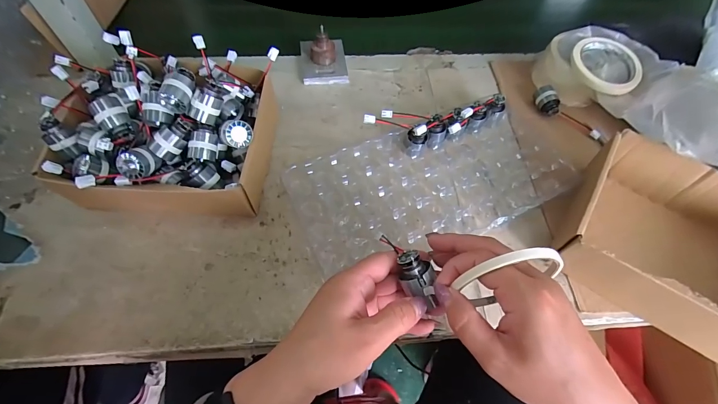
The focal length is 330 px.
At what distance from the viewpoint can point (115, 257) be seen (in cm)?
36.9

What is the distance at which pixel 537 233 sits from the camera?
404 millimetres

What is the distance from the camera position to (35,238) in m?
0.37

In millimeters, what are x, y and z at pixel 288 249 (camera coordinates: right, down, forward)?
(-80, 54, 382)

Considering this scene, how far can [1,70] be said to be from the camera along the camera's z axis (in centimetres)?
47.3

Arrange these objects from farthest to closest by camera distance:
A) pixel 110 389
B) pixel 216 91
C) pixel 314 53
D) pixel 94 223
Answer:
pixel 110 389, pixel 314 53, pixel 94 223, pixel 216 91

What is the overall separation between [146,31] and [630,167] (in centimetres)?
99.3

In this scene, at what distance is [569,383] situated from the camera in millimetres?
188

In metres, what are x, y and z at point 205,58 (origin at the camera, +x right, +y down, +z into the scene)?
(-0.194, -0.181, 0.422)

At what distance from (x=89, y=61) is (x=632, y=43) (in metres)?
0.80

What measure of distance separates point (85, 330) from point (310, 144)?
12.56 inches

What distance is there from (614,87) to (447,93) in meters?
0.22

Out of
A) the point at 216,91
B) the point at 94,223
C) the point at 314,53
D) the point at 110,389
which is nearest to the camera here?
the point at 216,91

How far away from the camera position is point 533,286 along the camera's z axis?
20.3cm

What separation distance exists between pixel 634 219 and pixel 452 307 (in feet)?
1.14

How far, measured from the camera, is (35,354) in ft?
1.05

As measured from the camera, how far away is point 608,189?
43.3 centimetres

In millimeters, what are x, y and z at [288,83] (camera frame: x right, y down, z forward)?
(-110, -185, 520)

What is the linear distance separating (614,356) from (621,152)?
0.76 meters

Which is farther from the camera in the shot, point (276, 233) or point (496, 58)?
point (496, 58)

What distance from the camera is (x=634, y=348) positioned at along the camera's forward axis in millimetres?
907

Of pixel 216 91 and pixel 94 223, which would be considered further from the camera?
pixel 94 223

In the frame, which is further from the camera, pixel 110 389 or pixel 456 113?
pixel 110 389
